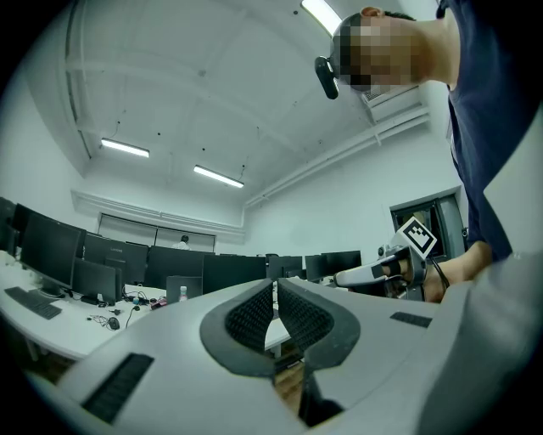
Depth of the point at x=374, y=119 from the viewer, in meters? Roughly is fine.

1.51

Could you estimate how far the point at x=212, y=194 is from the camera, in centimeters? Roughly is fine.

390

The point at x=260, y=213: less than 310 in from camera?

Yes.

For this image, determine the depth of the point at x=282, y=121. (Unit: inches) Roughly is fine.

80

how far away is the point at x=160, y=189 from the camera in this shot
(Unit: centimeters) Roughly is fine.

285

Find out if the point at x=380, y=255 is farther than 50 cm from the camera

No.

